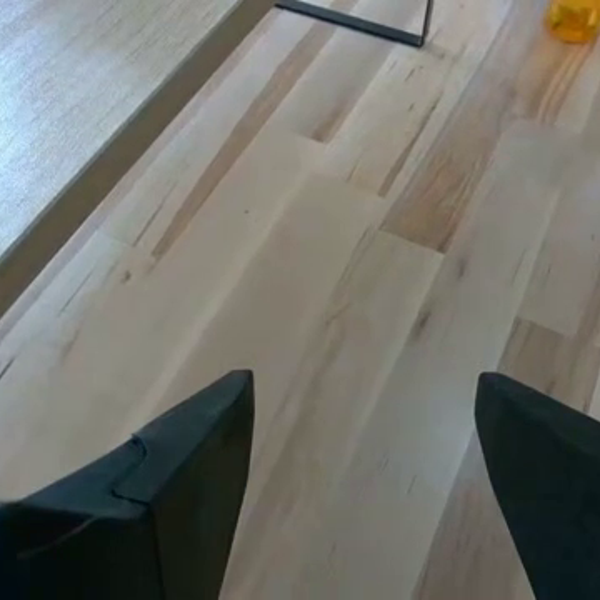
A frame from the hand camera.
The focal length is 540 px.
[request] Tell me how much farther the gripper must advance to line up with the bottle at <574, 30>. In cm, please. Return JSON.
[reply] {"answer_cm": 31.1}
[request] Self-check: in my camera frame, up or down to aim at the bottle at <574, 30>? Return JSON.
[reply] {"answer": "up"}
[request] how far is the bottle at <574, 30> off the gripper centerline, left or right? In cm, please. Return JSON. Count right as positive.
[reply] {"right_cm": 15.7}
